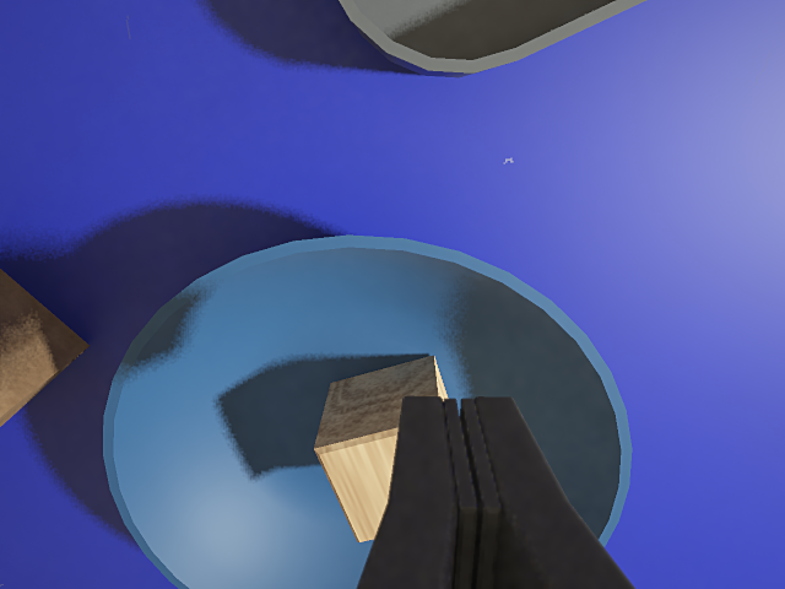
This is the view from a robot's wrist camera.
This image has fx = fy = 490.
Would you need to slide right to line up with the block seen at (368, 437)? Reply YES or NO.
NO
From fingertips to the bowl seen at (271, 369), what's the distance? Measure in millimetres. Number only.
100
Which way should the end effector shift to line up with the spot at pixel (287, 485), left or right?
left
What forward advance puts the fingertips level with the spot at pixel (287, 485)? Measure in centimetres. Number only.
7.9
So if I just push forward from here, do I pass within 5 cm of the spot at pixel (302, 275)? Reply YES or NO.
YES
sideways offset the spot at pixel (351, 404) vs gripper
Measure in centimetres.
left: 2.4
